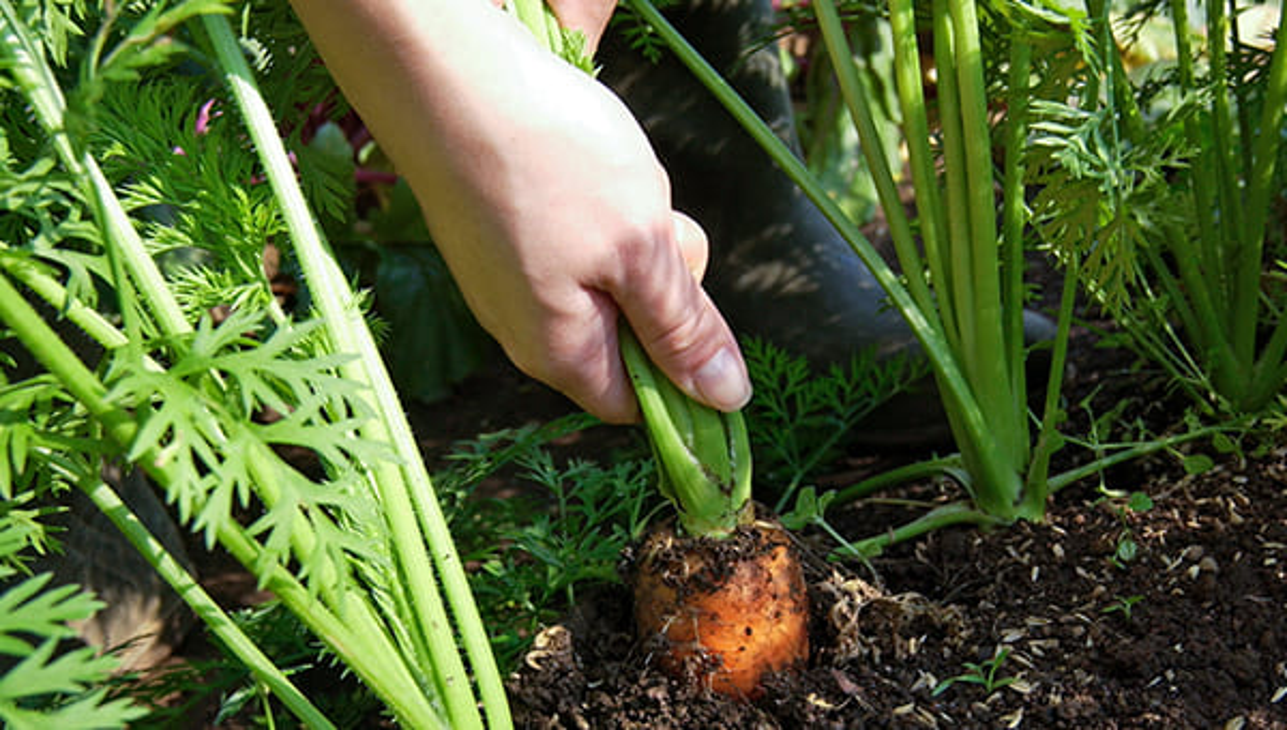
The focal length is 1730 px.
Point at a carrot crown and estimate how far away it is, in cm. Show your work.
Position in the image: (691, 449)
Edges: (623, 325), (734, 529)
Size in the image = √((734 - 623)² + (529 - 325)²) = 232 px
True size ≈ 6.2 cm
Depth = focal length × true size / size in the image = 1730 × 6.2 / 232 = 46.2 cm
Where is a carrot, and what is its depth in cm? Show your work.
Position in the image: (713, 550)
Edges: (623, 327), (747, 696)
Size in the image = √((747 - 623)² + (696 - 327)²) = 389 px
True size ≈ 10.6 cm
Depth = focal length × true size / size in the image = 1730 × 10.6 / 389 = 47.1 cm
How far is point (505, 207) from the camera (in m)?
0.413
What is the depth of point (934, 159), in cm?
51.8
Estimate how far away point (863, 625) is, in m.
0.491
